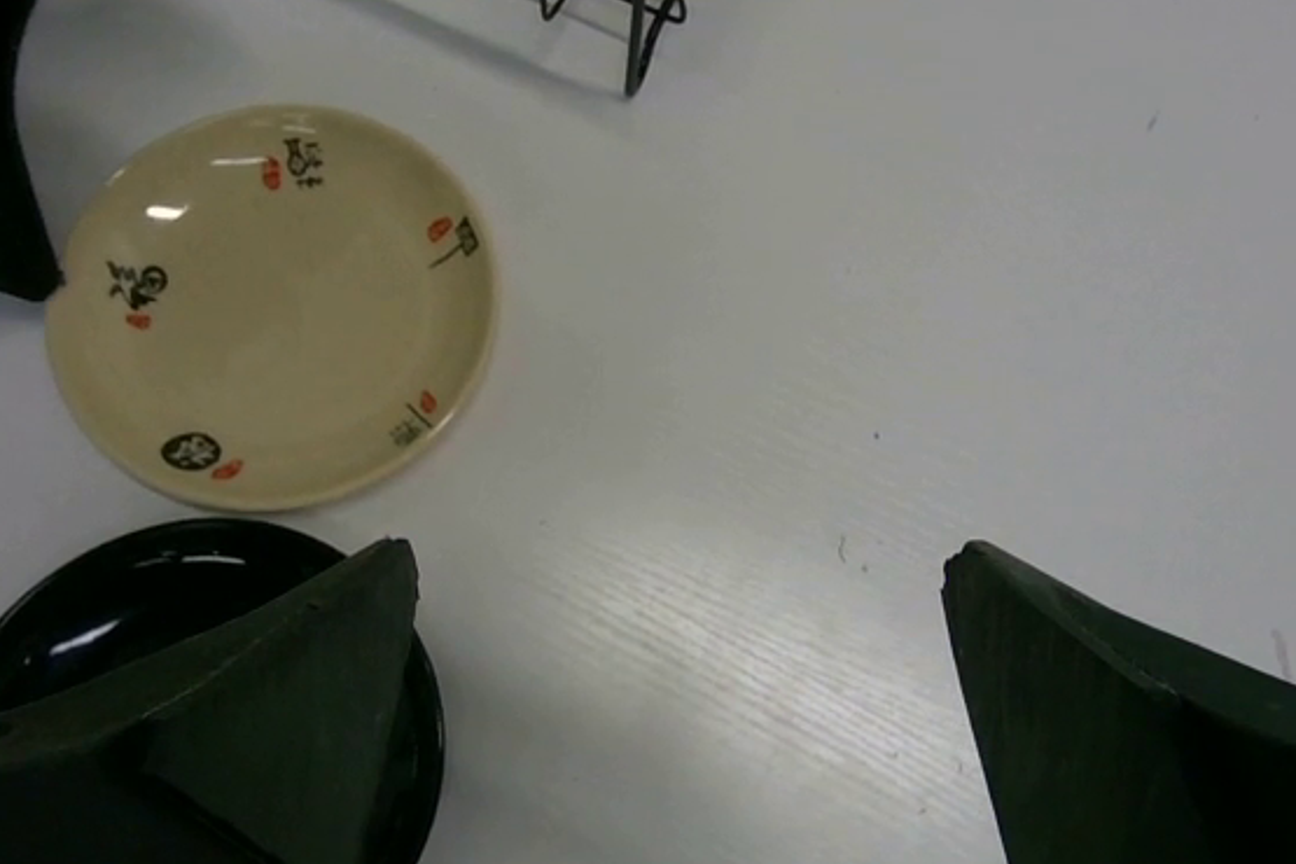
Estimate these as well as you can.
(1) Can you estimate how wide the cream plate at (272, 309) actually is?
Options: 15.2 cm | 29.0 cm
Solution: 15.2 cm
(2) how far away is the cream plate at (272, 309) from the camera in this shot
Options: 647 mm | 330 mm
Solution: 330 mm
